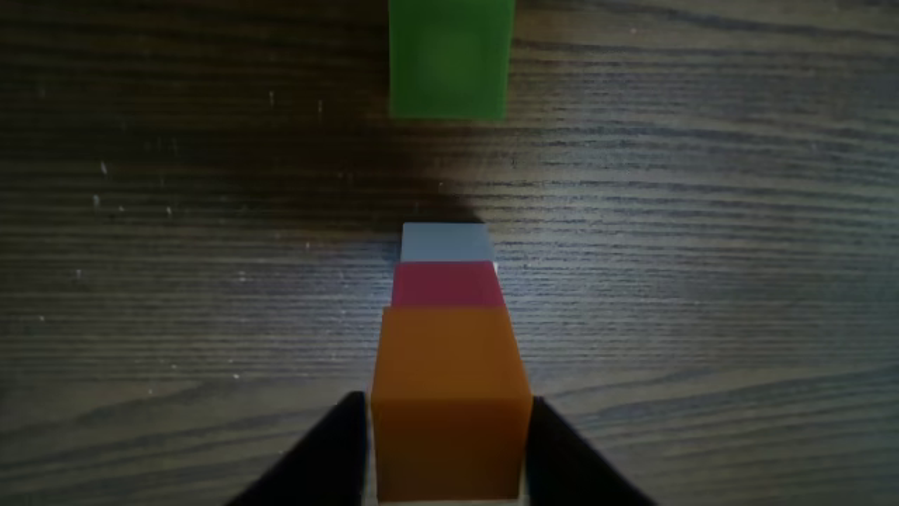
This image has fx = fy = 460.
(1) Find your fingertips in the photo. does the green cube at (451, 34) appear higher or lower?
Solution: Higher.
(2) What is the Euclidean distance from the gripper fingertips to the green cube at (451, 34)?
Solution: Roughly 3.2 in.
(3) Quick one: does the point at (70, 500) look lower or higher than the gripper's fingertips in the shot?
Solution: Lower.
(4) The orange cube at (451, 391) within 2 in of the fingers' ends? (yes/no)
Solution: Yes.
